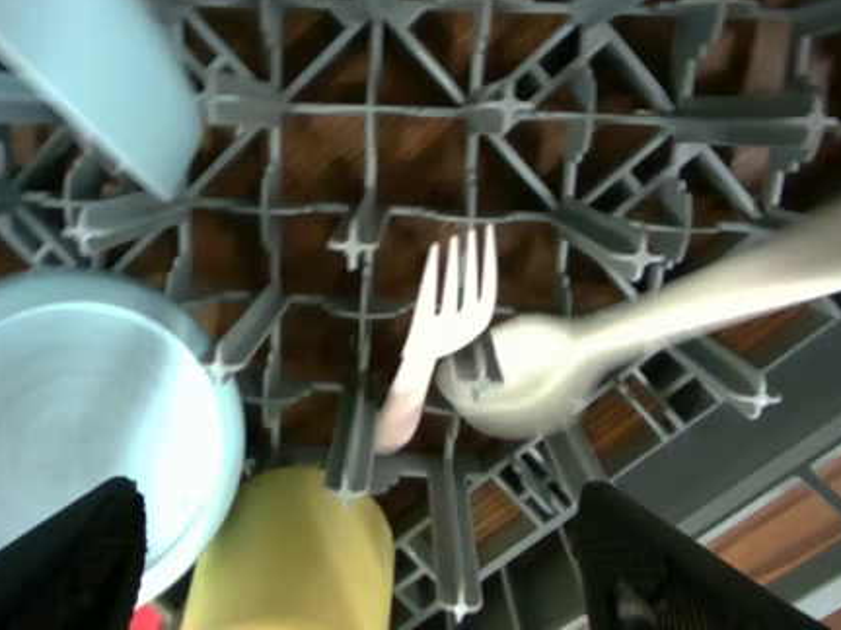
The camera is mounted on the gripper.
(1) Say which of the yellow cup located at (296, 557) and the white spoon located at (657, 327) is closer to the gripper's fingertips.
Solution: The yellow cup — that one's closer.
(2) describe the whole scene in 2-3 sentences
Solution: The camera looks down on a gray plastic rack with upright prongs, with a brown wood-like surface showing through the gaps. A small pale fork lies near the middle beside a blurry white spoon, with a yellow cup-like item and pale blue dishware toward the left. Two dark gripper fingers show at the bottom corners.
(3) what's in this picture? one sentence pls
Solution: A wrist or gripper camera looks down into a gray plastic rack holding a small fork, a white spoon, a yellow cup-like item and pale blue dishware.
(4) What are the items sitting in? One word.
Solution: Rack
